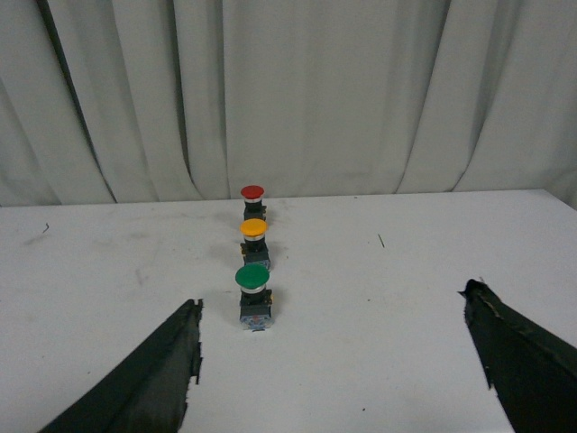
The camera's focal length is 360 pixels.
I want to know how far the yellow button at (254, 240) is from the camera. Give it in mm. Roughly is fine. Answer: 484 mm
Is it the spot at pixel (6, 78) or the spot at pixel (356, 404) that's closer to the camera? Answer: The spot at pixel (356, 404)
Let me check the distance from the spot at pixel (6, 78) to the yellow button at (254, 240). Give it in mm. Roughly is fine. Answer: 468 mm
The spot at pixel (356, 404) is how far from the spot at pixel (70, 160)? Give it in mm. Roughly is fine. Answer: 615 mm
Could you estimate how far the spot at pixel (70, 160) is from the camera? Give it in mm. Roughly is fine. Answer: 639 mm
